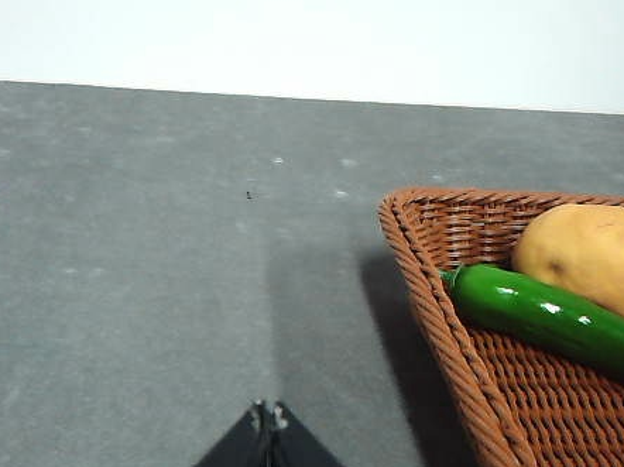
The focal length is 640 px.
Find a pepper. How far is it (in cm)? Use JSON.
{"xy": [551, 318], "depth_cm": 32.2}
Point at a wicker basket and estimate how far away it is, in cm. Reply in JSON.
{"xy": [583, 462], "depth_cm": 27.4}
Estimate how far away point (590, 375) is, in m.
0.322
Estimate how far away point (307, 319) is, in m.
0.368
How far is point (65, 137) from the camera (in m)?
0.580
